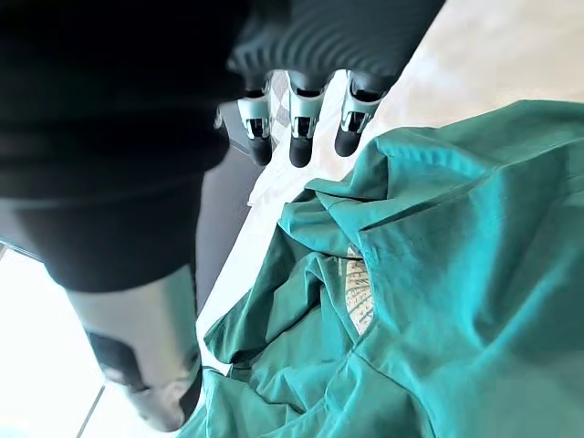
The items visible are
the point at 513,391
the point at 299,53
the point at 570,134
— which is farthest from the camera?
the point at 570,134

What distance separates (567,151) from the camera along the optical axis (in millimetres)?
129

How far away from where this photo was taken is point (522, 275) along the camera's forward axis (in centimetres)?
12.4

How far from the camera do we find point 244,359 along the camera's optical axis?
35.2 centimetres

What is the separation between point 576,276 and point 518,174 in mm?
49

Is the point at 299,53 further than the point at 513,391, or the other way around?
the point at 513,391

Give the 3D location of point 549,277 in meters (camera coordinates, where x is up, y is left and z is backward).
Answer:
(-0.020, -0.112, -0.115)

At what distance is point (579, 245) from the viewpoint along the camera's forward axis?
113 millimetres

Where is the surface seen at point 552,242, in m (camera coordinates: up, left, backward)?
(-0.006, -0.119, -0.121)

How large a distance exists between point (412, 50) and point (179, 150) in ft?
0.222

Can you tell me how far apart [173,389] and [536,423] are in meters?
0.138

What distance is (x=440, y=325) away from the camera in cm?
14.0

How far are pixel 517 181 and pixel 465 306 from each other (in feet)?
0.207

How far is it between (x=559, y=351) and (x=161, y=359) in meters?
0.149

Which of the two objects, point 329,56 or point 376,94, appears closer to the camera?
point 329,56

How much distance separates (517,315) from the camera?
119 mm

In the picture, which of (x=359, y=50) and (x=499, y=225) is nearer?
(x=359, y=50)

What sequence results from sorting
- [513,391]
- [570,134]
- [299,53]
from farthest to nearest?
[570,134] → [513,391] → [299,53]

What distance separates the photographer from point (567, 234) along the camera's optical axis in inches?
4.66

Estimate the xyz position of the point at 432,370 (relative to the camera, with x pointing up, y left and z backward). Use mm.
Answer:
(-67, -70, -130)

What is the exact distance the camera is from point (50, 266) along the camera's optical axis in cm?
5.7

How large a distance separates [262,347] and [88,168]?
13.31 inches

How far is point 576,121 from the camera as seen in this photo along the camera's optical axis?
15.8cm
